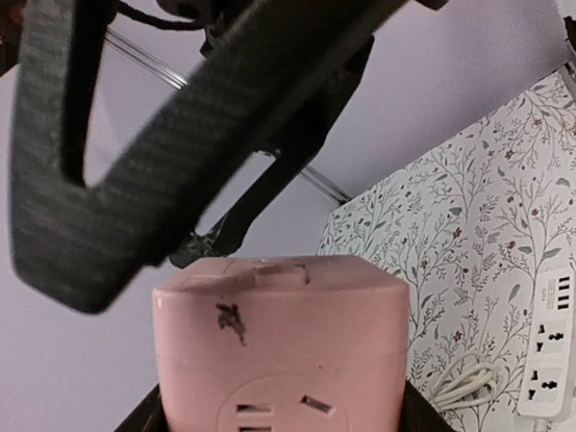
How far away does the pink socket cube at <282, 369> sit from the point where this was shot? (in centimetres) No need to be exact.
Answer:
7
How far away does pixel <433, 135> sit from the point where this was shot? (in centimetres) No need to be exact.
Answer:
78
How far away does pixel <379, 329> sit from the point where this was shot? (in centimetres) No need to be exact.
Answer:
7
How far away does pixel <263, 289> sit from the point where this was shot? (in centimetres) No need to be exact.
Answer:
7
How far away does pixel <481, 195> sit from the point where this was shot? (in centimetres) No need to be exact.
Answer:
52
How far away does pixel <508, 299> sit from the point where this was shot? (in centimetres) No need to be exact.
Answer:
37
